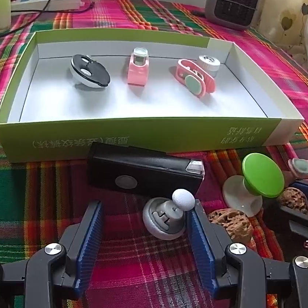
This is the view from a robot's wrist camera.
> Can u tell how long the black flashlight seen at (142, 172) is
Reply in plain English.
Measured end to end, the black flashlight seen at (142, 172) is approximately 6.5 cm.
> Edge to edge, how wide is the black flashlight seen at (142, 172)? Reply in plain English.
For the black flashlight seen at (142, 172), the width is 2.8 cm.
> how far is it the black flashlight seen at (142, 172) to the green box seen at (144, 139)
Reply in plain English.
From the black flashlight seen at (142, 172) to the green box seen at (144, 139) it is 2.6 cm.
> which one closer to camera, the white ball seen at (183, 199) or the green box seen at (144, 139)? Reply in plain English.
Comparing the white ball seen at (183, 199) and the green box seen at (144, 139), the smaller distance from the camera belongs to the white ball.
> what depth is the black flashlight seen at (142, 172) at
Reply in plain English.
From where the picture was taken, the black flashlight seen at (142, 172) is about 12.2 cm away.
